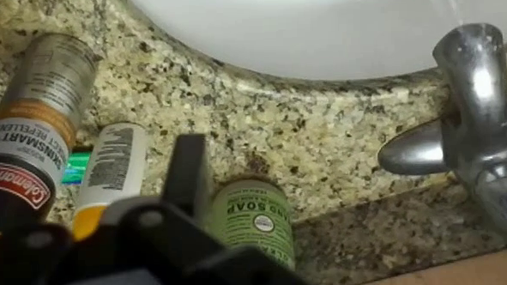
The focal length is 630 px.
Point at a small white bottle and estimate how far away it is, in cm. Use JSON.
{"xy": [114, 165], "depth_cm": 45.2}
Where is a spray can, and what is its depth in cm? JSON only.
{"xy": [25, 140], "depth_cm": 35.7}
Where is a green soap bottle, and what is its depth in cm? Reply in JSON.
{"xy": [256, 221], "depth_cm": 48.4}
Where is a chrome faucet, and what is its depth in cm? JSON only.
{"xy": [478, 97], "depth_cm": 38.8}
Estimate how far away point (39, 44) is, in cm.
43.7
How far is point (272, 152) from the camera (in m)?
0.51
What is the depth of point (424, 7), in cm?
46.4
